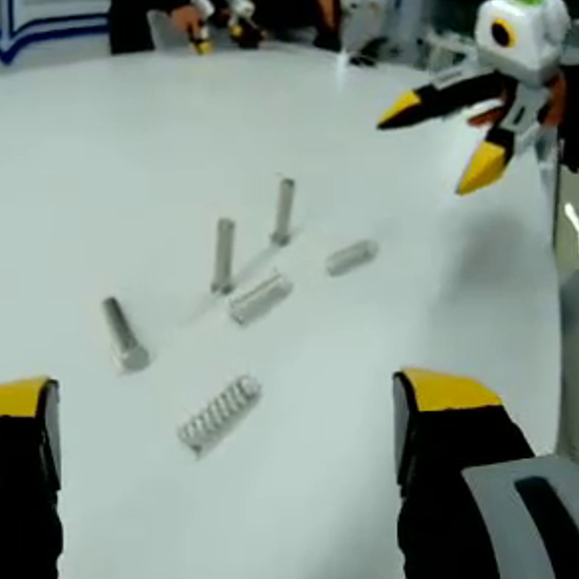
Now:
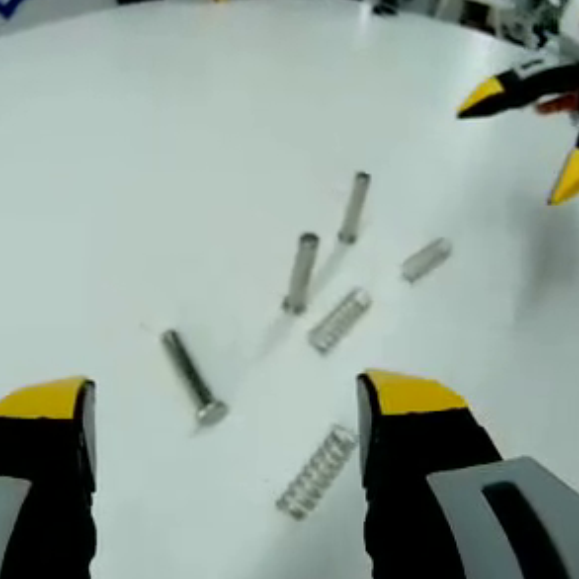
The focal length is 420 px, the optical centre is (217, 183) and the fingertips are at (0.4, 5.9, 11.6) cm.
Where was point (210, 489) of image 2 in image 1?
[126, 419]
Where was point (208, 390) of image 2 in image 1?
[136, 342]
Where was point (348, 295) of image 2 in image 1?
[270, 279]
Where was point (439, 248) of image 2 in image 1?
[365, 248]
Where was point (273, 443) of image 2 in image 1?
[185, 388]
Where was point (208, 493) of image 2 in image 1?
[124, 422]
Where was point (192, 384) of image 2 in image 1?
[123, 336]
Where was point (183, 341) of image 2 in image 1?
[121, 306]
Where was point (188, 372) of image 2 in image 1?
[121, 327]
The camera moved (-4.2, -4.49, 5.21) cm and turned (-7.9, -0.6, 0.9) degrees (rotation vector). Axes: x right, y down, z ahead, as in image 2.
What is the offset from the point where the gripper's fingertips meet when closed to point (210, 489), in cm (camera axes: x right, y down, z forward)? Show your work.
Match in image 1: (126, 419)
Lens distortion: too large to triangulate
Depth by eye ≈ 15.9 cm
Right of the camera ≈ -0.3 cm
Down from the camera ≈ 14.3 cm
From the fingertips = (right, down, depth) - fingertips = (-0.3, 14.3, 15.9) - (0.4, 5.9, 11.6) = (-0.7, 8.4, 4.3) cm
If I closed now, would that point be between the fingertips? no
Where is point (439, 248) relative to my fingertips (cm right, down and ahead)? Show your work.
Match in image 1: (365, 248)
Lens distortion: too large to triangulate
Depth by eye ≈ 28.8 cm
Right of the camera ≈ 17.1 cm
Down from the camera ≈ 4.9 cm
From the fingertips = (right, down, depth) - fingertips = (17.1, 4.9, 28.8) - (0.4, 5.9, 11.6) = (16.7, -1.0, 17.2) cm
If I closed now, would that point be between the fingertips? no
